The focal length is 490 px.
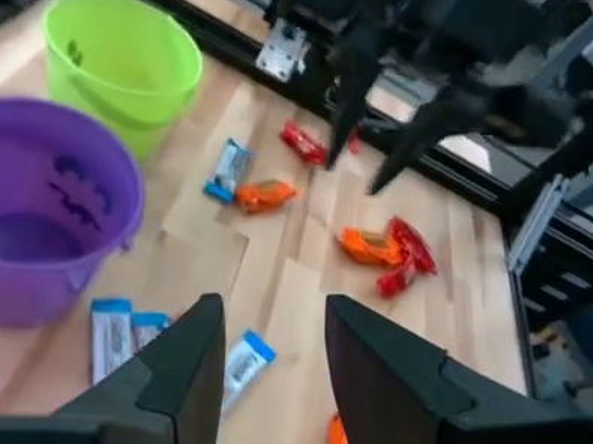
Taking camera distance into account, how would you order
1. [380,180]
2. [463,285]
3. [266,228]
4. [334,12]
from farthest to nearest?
[463,285]
[266,228]
[380,180]
[334,12]

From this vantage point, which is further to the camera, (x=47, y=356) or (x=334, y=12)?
(x=47, y=356)

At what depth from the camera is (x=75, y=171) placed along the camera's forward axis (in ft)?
1.23

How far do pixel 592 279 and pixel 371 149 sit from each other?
0.42 metres

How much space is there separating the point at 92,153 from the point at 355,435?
33.4cm

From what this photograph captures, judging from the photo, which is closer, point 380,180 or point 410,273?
point 380,180

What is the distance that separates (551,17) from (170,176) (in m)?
0.37

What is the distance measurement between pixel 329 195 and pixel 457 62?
336 millimetres

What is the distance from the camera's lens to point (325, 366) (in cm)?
46.4

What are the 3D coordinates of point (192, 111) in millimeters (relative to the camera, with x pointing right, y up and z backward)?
(-129, 137, -593)

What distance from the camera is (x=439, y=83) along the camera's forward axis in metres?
0.31

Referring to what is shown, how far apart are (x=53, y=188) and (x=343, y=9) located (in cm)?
26.7

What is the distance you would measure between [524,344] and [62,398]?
54.2 centimetres

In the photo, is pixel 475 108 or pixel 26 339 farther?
pixel 26 339

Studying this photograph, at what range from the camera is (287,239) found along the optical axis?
1.776ft

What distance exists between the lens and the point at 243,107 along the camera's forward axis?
0.65 meters

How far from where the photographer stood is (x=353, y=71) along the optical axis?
0.982 feet

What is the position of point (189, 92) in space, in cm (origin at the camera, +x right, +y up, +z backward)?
(-9.8, 11.8, -43.6)

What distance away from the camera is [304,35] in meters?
0.80

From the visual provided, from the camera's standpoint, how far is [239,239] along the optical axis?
50.6cm

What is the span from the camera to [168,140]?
543mm

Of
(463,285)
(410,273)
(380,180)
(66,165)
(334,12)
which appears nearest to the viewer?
(334,12)

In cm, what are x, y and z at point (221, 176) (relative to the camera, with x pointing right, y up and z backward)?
(-8.4, 5.1, -53.6)
